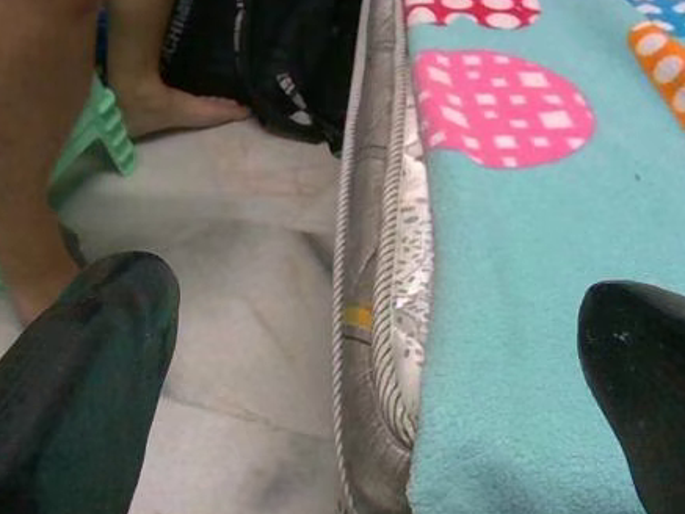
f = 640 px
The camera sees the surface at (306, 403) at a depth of 29.1 in.
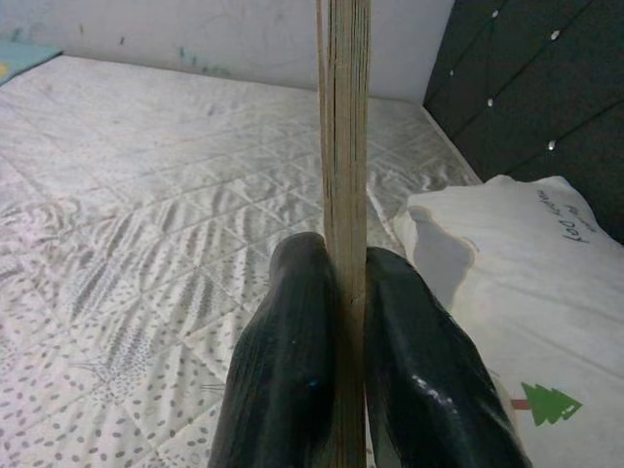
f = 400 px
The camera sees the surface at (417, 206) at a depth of 27.7 in.
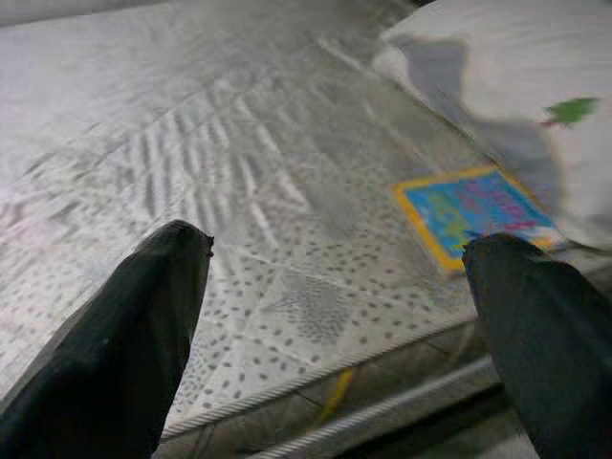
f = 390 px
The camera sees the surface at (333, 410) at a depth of 15.3 in.
